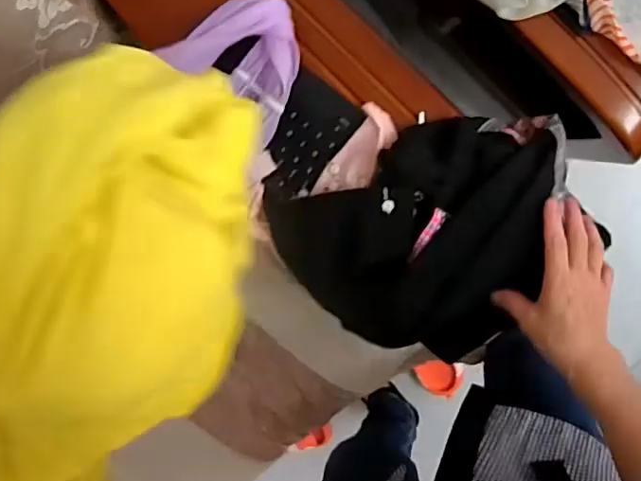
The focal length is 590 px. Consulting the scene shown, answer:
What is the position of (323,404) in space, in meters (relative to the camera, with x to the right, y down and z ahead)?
(0.002, 0.251, 0.865)

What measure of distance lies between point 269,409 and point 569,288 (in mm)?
536

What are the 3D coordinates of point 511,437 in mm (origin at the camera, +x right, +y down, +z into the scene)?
(189, 211, 558)

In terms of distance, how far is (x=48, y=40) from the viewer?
1.941ft

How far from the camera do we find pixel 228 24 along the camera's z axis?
53.1cm

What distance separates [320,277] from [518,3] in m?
0.330

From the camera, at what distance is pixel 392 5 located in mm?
1167

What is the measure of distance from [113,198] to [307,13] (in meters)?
0.366

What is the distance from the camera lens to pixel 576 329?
449 mm

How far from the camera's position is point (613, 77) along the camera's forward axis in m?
0.521

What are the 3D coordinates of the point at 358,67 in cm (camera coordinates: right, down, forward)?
(3.8, -17.2, 56.6)

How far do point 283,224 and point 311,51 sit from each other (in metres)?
0.179

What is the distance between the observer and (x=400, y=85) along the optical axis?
22.11 inches

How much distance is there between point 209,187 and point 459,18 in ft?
2.189

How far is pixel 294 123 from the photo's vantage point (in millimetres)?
584

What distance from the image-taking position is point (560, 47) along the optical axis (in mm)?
527

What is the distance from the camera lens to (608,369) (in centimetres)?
42.4
